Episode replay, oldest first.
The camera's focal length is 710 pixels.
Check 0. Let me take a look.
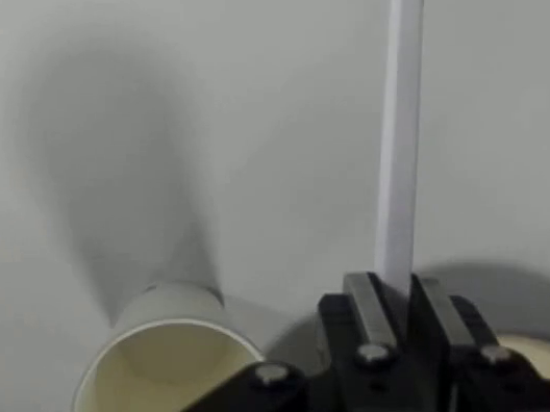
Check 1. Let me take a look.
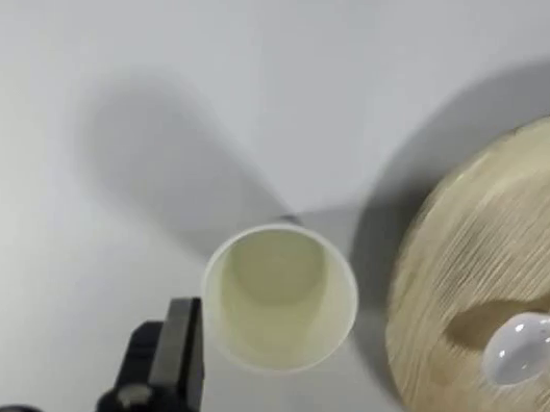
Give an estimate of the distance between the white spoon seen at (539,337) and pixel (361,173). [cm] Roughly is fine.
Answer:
Roughly 15cm
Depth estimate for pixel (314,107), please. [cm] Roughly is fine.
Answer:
Roughly 42cm
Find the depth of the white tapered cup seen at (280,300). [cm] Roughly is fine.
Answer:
Roughly 43cm
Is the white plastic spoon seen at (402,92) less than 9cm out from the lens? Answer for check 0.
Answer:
Nope
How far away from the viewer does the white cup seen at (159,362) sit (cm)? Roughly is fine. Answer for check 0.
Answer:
Roughly 34cm
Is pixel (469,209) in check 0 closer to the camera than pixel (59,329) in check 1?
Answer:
Yep
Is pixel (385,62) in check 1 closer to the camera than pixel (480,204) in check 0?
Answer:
Nope
